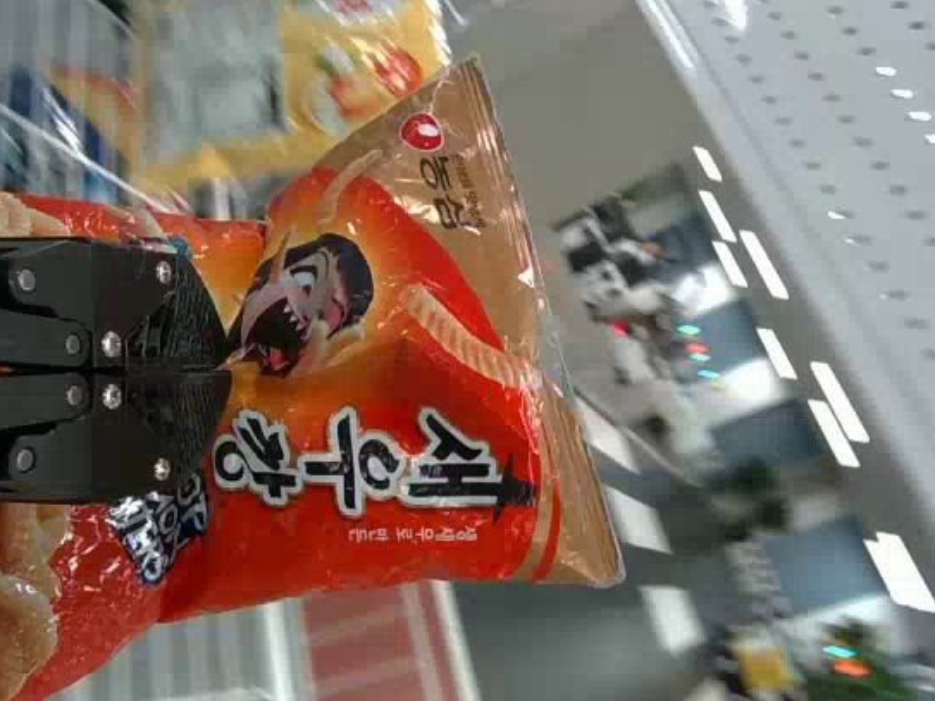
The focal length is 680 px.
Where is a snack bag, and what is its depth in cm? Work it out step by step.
Pixel: (260, 73)
Edge pixels: (143, 97), (445, 47)
Apparent span = √((445 - 143)² + (97 - 47)²) = 306 px
Actual span ≈ 22.2 cm
Depth = focal length · actual span / apparent span = 680 · 22.2 / 306 = 49.3 cm
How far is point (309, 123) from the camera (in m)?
0.47
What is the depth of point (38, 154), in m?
0.47
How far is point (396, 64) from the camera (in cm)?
47.6
